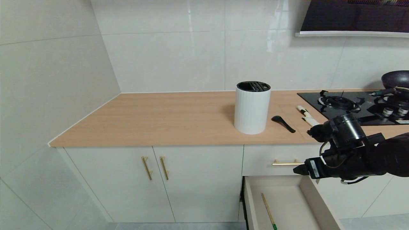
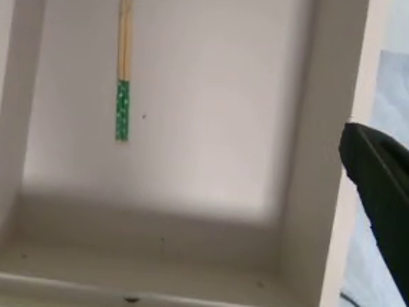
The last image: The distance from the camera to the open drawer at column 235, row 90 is 0.600 m.
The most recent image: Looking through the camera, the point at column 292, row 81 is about 0.597 m away.
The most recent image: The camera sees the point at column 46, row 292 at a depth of 0.437 m.
